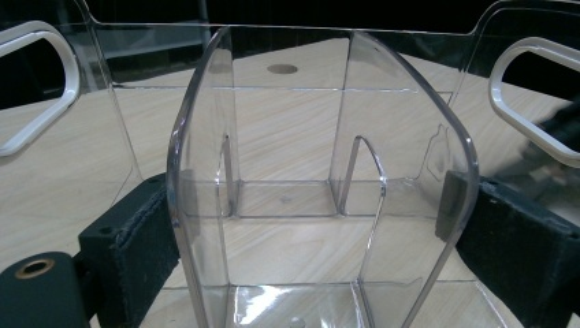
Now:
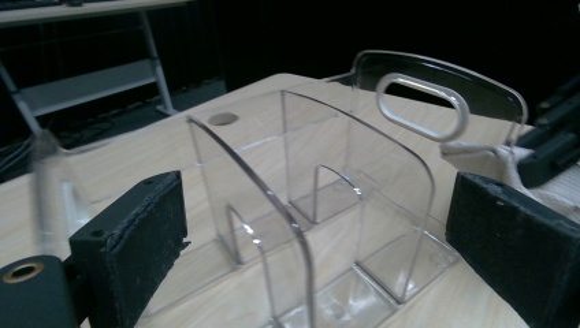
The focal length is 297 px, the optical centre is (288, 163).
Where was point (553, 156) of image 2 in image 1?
out of view
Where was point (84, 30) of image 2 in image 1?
out of view
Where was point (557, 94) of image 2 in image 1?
out of view
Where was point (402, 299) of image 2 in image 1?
hidden
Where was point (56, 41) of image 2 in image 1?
out of view
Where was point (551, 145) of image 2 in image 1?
out of view
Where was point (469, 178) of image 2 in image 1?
on the gripper
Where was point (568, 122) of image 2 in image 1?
out of view
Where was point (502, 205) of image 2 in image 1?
on the gripper
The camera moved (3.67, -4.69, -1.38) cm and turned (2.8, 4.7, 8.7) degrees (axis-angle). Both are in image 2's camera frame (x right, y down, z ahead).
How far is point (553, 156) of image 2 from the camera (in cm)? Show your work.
Match in image 1: out of view, so can't triangulate
Estimated depth ≈ 18.9 cm
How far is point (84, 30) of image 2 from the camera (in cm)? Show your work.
Match in image 1: out of view, so can't triangulate
Estimated depth ≈ 166.2 cm
